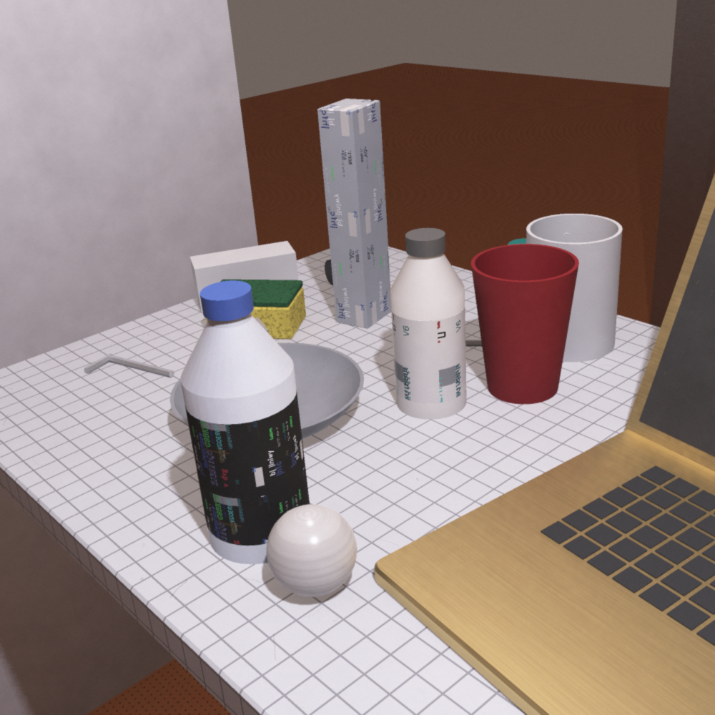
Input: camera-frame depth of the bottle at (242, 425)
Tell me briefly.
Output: 52.5 centimetres.
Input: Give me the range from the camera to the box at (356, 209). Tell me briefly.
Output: Roughly 82.5 centimetres from the viewpoint.
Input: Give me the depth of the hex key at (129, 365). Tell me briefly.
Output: Maybe 83.5 centimetres.
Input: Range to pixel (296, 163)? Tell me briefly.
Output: Depth: 428.5 centimetres.
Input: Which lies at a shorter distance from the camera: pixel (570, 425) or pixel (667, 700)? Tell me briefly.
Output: Going with pixel (667, 700).
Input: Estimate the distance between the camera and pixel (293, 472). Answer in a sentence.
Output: The camera is 55.9 centimetres from pixel (293, 472).
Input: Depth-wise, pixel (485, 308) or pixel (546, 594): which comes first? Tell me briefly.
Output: Pixel (546, 594), by the look of it.
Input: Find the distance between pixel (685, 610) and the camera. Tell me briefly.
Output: 49.1 centimetres from the camera.
